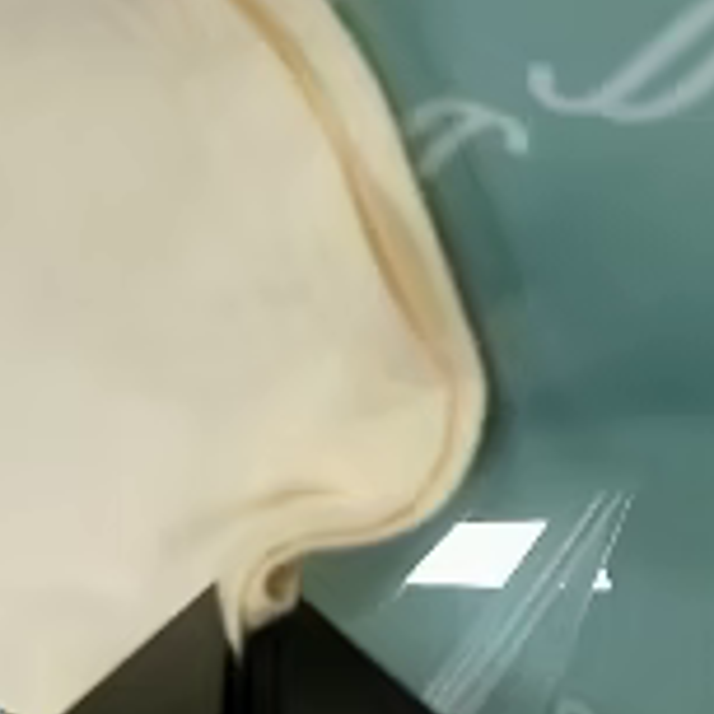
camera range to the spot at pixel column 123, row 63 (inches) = 6.6
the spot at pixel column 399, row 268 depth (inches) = 6.5
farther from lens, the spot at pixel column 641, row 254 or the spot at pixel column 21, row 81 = spot at pixel column 21, row 81
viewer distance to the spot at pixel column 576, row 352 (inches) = 6.3
